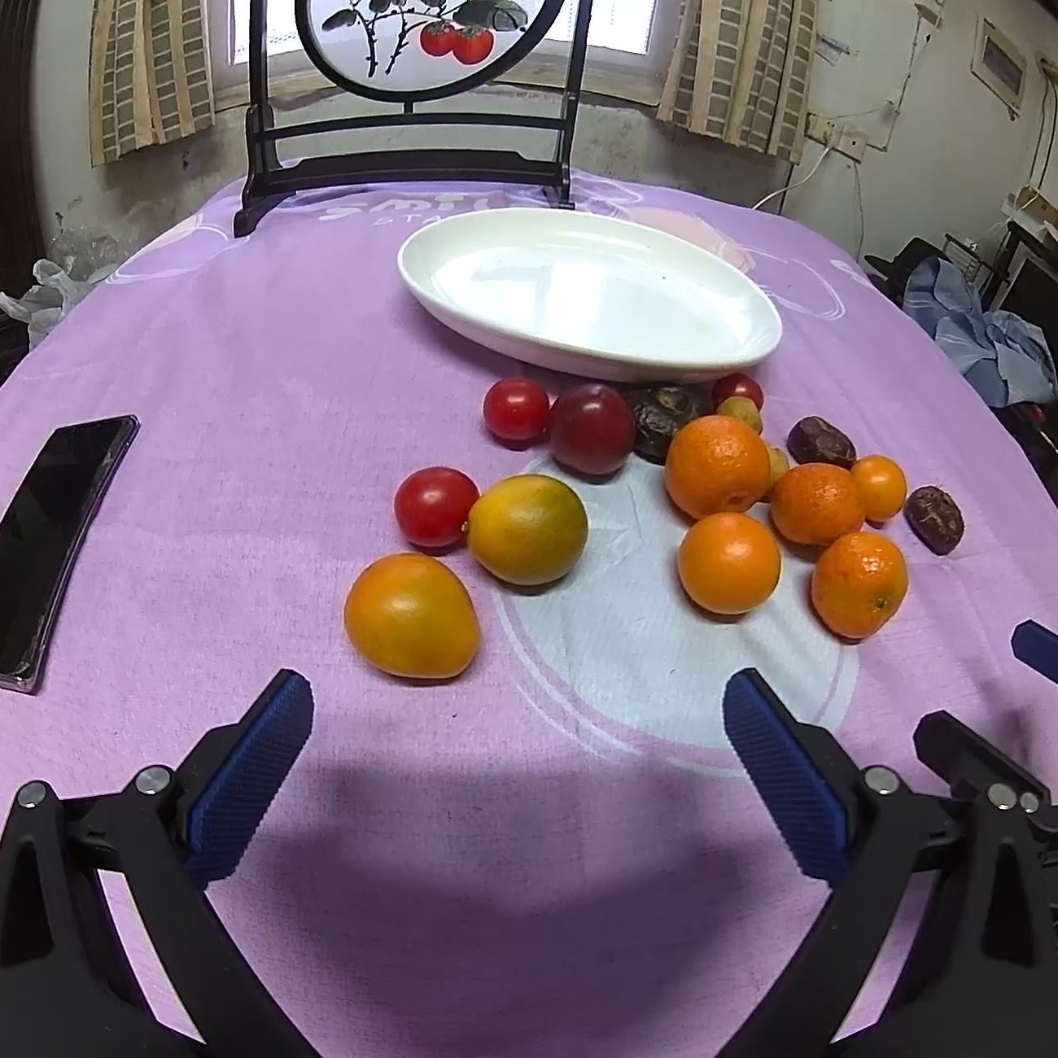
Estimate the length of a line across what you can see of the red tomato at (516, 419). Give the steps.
Real span ≈ 2.9 cm
Edges: (516, 378), (516, 443)
Apparent span = 443 - 378 = 65 px
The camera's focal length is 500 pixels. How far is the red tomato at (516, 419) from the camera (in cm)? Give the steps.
Depth = focal length · real span / apparent span = 500 · 2.9 / 65 = 22.3 cm
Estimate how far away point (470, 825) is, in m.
0.127
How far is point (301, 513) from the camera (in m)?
0.189
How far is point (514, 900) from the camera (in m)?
0.114
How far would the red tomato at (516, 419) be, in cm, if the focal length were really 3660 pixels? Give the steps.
Depth = focal length · real span / apparent span = 3660 · 2.9 / 65 = 163.3 cm
